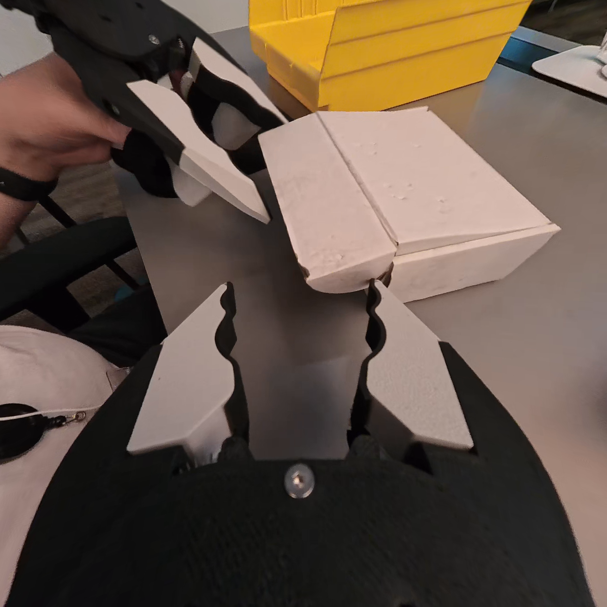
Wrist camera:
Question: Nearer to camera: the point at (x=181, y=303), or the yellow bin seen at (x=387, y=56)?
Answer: point at (x=181, y=303)

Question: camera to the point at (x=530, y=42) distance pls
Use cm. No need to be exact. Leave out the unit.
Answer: 44

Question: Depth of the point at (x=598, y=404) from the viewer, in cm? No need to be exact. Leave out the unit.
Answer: 15

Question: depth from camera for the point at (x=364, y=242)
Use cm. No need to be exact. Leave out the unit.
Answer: 14

